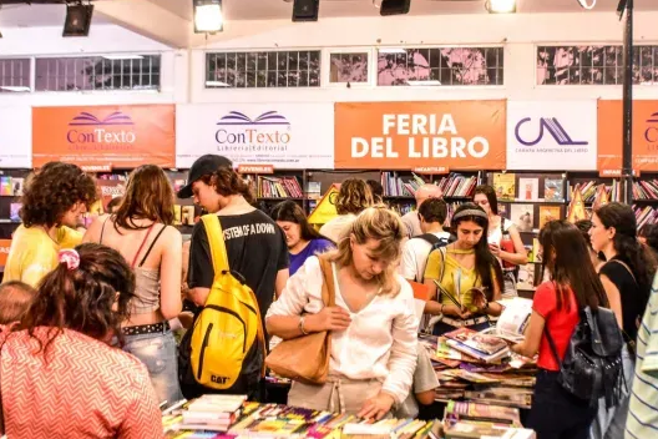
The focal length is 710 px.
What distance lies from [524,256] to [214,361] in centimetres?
377

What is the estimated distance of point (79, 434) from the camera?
1700 millimetres

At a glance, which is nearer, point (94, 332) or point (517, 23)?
point (94, 332)

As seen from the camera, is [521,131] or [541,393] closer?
[541,393]

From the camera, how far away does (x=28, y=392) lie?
5.59ft

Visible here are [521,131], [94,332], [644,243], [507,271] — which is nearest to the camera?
[94,332]

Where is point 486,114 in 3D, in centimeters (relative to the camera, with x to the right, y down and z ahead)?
(196, -131, 876)

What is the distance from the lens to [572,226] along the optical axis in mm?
3147

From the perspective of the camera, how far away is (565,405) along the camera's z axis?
313cm

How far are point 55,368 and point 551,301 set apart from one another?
7.15ft

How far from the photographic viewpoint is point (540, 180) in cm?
879

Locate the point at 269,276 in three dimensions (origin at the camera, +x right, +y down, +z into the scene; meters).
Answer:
(-0.28, 0.28, 3.47)

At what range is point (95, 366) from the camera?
67.3 inches

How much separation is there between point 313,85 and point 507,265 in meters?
4.62

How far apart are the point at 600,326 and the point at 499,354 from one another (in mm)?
613

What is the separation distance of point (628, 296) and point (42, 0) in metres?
6.79

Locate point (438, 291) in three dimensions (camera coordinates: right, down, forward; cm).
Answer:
(67, 44, 430)

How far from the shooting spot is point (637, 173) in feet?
27.7

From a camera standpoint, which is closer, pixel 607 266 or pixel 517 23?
pixel 607 266

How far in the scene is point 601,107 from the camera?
332 inches

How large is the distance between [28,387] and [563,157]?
7786 millimetres

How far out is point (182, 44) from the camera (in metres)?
10.2

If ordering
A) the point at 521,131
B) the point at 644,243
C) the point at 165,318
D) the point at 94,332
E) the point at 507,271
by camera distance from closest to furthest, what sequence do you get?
the point at 94,332 < the point at 165,318 < the point at 644,243 < the point at 507,271 < the point at 521,131
